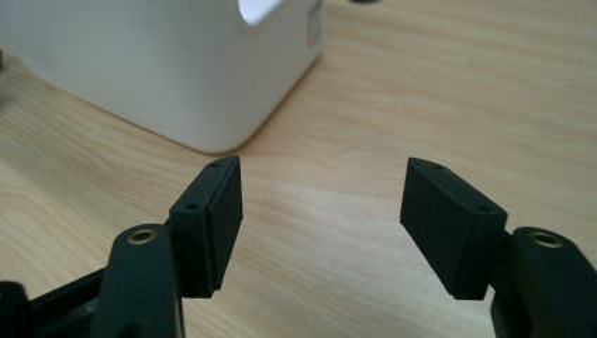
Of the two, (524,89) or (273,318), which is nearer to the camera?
(273,318)

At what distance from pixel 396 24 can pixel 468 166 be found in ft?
0.60

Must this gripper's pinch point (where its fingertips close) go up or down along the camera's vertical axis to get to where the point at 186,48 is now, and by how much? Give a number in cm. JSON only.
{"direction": "up", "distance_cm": 6.7}

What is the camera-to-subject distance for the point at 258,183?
213 millimetres

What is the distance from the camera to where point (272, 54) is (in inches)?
7.96

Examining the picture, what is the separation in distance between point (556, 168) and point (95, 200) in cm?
31.9

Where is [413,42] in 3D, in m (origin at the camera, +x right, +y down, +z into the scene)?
(0.111, -0.121, 0.293)

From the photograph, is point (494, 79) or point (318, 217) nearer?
point (318, 217)

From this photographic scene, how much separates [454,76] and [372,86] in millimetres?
71

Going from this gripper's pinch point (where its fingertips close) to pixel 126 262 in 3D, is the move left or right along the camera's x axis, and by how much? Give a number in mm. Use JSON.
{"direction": "left", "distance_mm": 43}

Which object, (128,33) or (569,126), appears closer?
(128,33)

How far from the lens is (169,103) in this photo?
0.618 ft

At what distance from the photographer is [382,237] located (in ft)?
0.61

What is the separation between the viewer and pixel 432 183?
86mm

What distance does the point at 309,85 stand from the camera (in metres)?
0.27

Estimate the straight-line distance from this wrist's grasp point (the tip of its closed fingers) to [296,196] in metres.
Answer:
0.10

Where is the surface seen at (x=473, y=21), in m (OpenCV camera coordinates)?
(0.178, -0.148, 0.307)

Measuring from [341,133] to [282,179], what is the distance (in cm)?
6.0

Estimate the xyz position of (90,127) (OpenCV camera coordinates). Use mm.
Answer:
(-176, -35, 259)

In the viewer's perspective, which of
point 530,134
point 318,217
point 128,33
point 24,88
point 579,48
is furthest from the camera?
point 24,88

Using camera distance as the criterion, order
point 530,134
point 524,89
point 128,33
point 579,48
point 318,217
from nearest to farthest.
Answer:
point 128,33
point 318,217
point 530,134
point 524,89
point 579,48

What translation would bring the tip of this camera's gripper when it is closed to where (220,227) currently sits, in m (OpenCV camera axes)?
(-0.029, 0.009, -0.033)

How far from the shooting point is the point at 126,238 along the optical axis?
2.65 inches

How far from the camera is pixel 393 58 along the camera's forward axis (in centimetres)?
28.2

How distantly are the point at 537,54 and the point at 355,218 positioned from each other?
235 millimetres

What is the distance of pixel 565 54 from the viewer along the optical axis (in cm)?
26.8

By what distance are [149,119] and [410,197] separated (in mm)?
193
